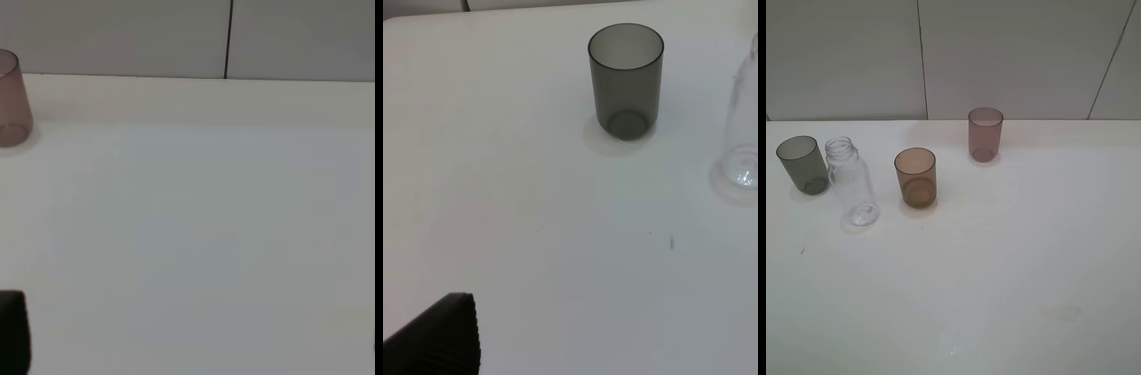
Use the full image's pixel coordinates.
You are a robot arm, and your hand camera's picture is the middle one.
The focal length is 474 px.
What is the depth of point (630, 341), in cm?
35.3
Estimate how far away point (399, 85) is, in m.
0.551
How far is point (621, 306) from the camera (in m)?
0.370
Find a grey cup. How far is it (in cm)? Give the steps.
Position in the image: (626, 79)
Endpoints: (625, 23), (625, 140)
Apparent size = 140 − 23 = 117 px
True size ≈ 11.0 cm
Distance from the camera = focal length × true size / apparent size = 474 × 11.0 / 117 = 44.6 cm
